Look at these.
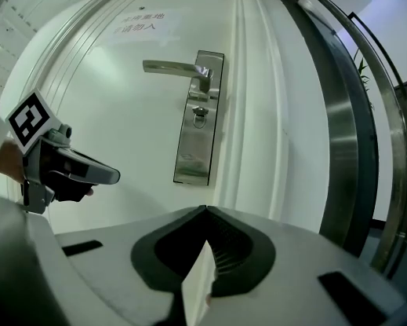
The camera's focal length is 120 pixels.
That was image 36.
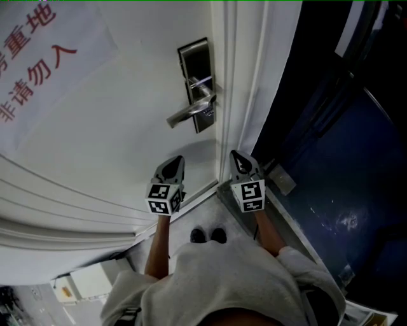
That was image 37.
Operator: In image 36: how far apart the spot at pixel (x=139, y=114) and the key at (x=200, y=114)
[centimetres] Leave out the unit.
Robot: 13.8
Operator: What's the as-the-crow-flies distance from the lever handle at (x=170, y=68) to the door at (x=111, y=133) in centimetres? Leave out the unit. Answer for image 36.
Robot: 19.3
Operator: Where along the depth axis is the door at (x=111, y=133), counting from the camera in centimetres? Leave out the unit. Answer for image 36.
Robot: 22.9
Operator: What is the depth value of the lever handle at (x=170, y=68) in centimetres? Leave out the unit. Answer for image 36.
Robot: 16.8
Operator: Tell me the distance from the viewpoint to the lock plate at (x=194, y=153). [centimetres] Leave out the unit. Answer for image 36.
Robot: 22.7
